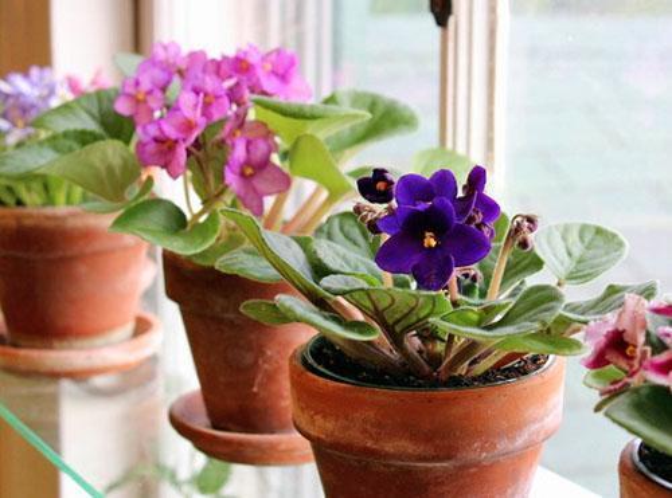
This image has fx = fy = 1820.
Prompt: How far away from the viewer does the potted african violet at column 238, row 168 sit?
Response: 0.925 m

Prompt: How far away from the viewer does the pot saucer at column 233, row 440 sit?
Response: 0.951 m

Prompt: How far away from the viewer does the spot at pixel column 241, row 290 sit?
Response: 0.926 m

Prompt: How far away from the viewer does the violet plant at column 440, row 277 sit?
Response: 0.732 m

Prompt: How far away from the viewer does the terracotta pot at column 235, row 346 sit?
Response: 0.943 m

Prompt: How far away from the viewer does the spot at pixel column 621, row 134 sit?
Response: 0.967 m

